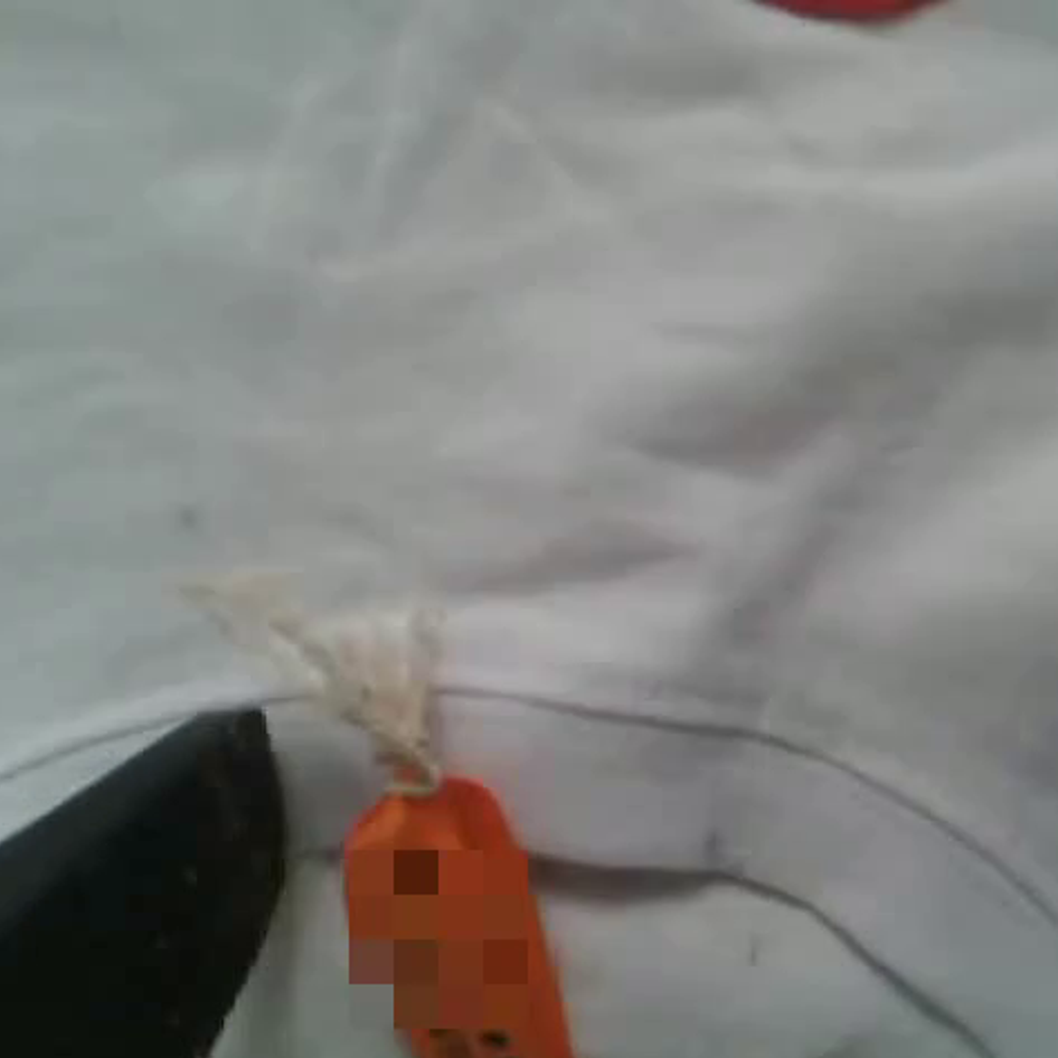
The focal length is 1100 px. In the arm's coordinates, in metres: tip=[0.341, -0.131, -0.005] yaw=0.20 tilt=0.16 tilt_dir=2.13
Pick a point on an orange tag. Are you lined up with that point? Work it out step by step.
Orange tag: pixel (450, 929)
Where the gripper would land: (712, 743)
Error right in the picture: about -0.027 m
Error up in the picture: about -0.015 m
Picture right, in the arm's axes = (cos(yaw), sin(yaw)) = (cos(0.20), sin(0.20)) = (0.980, 0.199)
Picture up, in the arm's axes = (-sin(yaw), cos(yaw)) = (-0.199, 0.980)
Move = error right * picture right + error up * picture up = -0.027 * (0.980, 0.199) + (-0.015) * (-0.199, 0.980) = (-0.023, -0.020) m
New position = tip + move = (0.341, -0.131) + (-0.023, -0.020) = (0.318, -0.151) m
Length of the move = sqrt((-0.023)^2 + (-0.020)^2) = 0.030 m
Lined up (within 0.02 m)? 0.030 >= 0.02, so no
